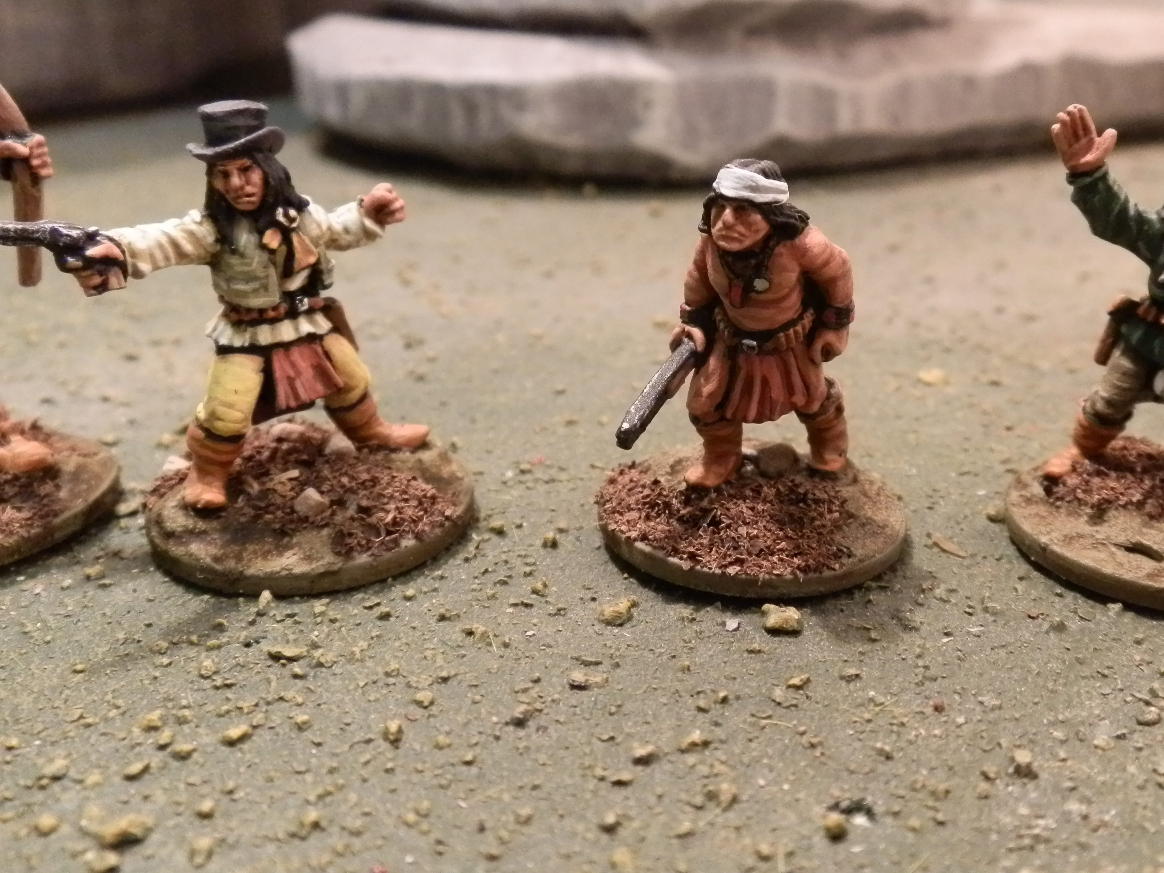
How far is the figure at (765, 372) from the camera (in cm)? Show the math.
Edges: (750, 157), (750, 598)
Actual span ≈ 3.5 cm
Span in the image = 598 − 157 = 441 px
Focal length ≈ 1150 px
Distance from the camera = focal length × actual span / span in the image = 1150 × 3.5 / 441 = 9.1 cm
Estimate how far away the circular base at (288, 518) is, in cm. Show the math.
Edges: (145, 508), (475, 508)
Actual span ≈ 2.7 cm
Span in the image = 475 − 145 = 330 px
Distance from the camera = focal length × actual span / span in the image = 1150 × 2.7 / 330 = 9.4 cm
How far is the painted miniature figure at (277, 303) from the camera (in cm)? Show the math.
Edges: (248, 99), (354, 443)
Actual span ≈ 2.8 cm
Span in the image = √((354 − 248)² + (443 − 99)²) = 360 px
Distance from the camera = focal length × actual span / span in the image = 1150 × 2.8 / 360 = 8.9 cm
